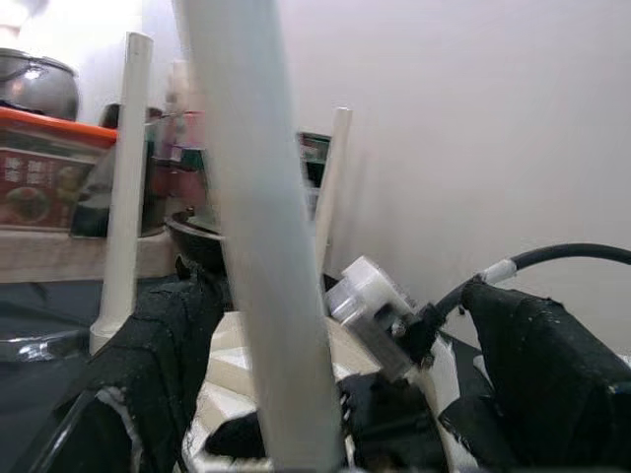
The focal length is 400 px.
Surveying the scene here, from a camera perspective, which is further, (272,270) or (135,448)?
(272,270)

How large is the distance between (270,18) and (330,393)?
10.6 centimetres

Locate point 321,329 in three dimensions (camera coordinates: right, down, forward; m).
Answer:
(0.001, 0.027, 0.115)

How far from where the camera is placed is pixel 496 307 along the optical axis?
91 millimetres

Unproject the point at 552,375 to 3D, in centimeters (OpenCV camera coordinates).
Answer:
(4.1, 2.5, 7.1)

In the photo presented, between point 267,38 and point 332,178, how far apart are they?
59.0cm

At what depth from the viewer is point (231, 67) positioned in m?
0.100

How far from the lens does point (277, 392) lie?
11.2cm

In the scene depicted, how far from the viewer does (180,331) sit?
7.7cm

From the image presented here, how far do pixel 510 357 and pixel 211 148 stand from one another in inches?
3.44

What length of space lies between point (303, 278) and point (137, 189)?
431mm

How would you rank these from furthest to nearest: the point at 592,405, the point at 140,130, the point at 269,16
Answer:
the point at 140,130 > the point at 269,16 > the point at 592,405

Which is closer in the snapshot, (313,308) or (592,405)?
(592,405)

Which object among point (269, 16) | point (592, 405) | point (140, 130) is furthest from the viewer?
point (140, 130)

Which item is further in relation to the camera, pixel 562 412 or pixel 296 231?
pixel 296 231

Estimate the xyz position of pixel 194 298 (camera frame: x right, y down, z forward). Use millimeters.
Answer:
(-26, 13, 86)

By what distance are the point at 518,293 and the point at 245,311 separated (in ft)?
0.227

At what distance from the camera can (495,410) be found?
3.44 inches

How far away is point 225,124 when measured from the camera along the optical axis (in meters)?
0.103

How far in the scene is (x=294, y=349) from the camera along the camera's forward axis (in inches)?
4.36

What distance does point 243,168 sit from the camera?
0.346 feet

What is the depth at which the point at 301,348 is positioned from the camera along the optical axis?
0.365 feet
